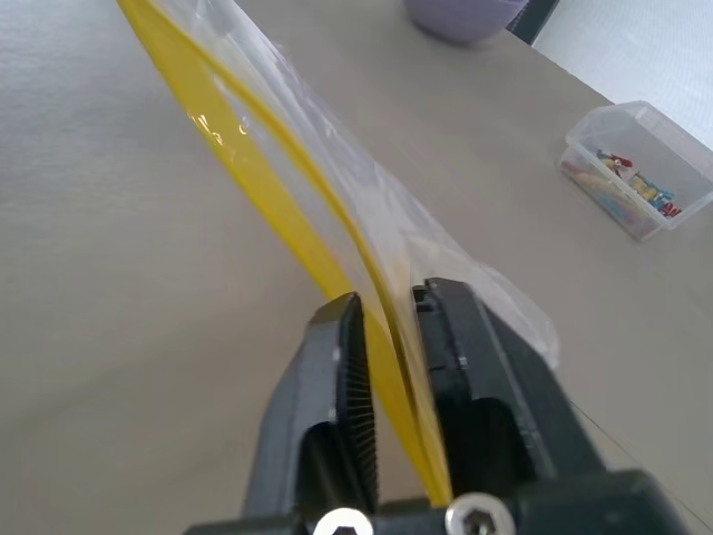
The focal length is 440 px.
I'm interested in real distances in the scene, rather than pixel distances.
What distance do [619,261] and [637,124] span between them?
179mm

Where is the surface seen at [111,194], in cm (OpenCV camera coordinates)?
(-10.7, -3.2, 19.7)

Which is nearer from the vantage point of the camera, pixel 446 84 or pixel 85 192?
pixel 85 192

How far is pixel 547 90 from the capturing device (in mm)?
460

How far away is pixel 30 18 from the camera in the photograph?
0.248 meters

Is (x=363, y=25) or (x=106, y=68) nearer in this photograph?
(x=106, y=68)

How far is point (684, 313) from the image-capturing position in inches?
11.67

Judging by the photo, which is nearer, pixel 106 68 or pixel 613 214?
pixel 106 68

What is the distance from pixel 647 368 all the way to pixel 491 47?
371 mm

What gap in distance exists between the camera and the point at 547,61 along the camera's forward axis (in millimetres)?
527

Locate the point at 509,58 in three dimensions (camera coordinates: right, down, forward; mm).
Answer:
(171, -223, 469)

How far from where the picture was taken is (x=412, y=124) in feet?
0.997

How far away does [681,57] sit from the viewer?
64.3 cm

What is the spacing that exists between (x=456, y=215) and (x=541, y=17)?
0.664 m

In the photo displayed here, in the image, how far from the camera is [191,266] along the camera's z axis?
0.186 metres

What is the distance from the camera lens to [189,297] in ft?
0.579

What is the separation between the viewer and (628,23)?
67.3cm

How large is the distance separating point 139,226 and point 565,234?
0.259 metres

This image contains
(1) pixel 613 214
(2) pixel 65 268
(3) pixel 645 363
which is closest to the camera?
(2) pixel 65 268

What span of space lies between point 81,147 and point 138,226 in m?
0.055

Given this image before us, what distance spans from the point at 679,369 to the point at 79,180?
33.3cm

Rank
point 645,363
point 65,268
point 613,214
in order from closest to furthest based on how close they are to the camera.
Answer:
point 65,268 → point 645,363 → point 613,214

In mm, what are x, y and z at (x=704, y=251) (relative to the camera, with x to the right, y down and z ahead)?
(305, -13, 374)
